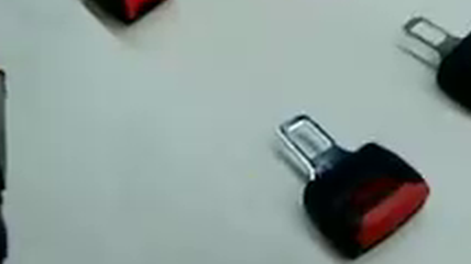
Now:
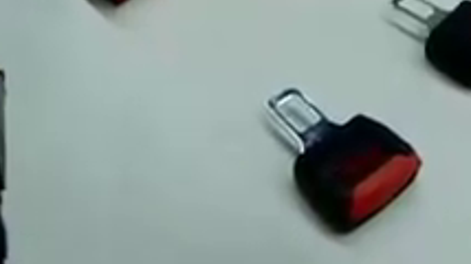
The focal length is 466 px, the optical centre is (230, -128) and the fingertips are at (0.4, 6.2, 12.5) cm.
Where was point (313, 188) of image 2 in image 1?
[323, 214]
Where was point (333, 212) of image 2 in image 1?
[341, 238]
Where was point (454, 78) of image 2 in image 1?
[465, 105]
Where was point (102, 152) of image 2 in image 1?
[110, 171]
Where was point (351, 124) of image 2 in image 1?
[362, 151]
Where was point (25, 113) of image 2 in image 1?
[31, 126]
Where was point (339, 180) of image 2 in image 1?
[350, 208]
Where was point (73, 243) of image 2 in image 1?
[78, 257]
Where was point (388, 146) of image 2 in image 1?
[398, 173]
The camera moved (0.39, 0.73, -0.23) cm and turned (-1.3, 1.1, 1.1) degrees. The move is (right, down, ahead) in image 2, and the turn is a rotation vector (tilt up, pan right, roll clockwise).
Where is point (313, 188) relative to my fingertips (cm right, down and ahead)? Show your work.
Match in image 1: (323, 214)
Lens distortion: too large to triangulate
Depth ≈ 17.7 cm
Right of the camera ≈ 3.9 cm
Down from the camera ≈ 14.6 cm
From the fingertips = (right, down, depth) - fingertips = (3.9, 14.6, 17.7) - (0.4, 6.2, 12.5) = (3.5, 8.4, 5.2) cm
Between the fingers? no
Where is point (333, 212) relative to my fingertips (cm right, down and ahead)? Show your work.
Match in image 1: (341, 238)
Lens distortion: too large to triangulate
Depth ≈ 16.5 cm
Right of the camera ≈ 4.6 cm
Down from the camera ≈ 15.3 cm
From the fingertips = (right, down, depth) - fingertips = (4.6, 15.3, 16.5) - (0.4, 6.2, 12.5) = (4.2, 9.1, 4.0) cm
Between the fingers? no
